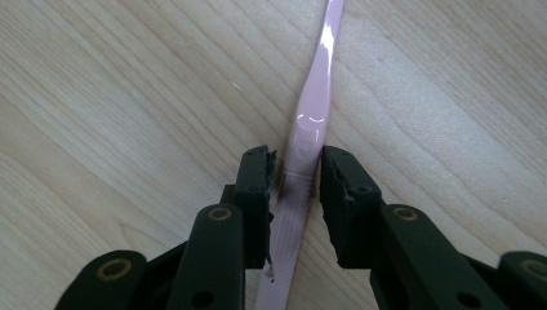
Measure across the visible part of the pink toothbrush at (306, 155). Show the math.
Real size ≈ 1.2 cm
Opposite edges: (287, 151), (318, 159)
Apparent size = √((318 - 287)² + (159 - 151)²) = 32 px
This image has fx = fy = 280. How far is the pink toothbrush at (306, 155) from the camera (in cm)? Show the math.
Depth = focal length · real size / apparent size = 280 · 1.2 / 32 = 10.5 cm
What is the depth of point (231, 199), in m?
0.079
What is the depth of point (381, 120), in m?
0.105
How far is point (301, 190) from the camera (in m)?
0.095
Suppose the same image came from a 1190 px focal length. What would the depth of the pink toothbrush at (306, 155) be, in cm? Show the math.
Depth = focal length · real size / apparent size = 1190 · 1.2 / 32 = 44.6 cm
